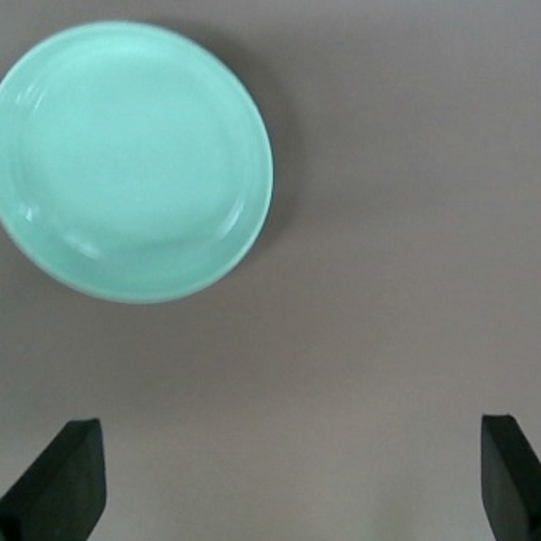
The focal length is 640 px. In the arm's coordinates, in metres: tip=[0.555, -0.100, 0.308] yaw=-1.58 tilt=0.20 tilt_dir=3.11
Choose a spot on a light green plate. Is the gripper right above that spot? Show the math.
Light green plate: at (126, 159)
Where the gripper would land: (316, 143)
Offset right in the image ≈ -0.135 m
Offset up in the image ≈ -0.008 m
Image right, in the arm's axes = (cos(yaw), sin(yaw)) = (cos(-1.58), sin(-1.58)) = (-0.009, -1.000)
Image up, in the arm's axes = (-sin(yaw), cos(yaw)) = (1.000, -0.009)
Move = offset right × image right + offset up × image up = -0.135 × (-0.009, -1.000) + (-0.008) × (1.000, -0.009) = (-0.007, 0.135) m
Goal = tip + move = (0.555, -0.100) + (-0.007, 0.135) = (0.548, 0.035) m
Length of the move = √((-0.007)² + 0.135²) = 0.135 m
Lined up (within 0.02 m)? 0.135 ≥ 0.02, so no
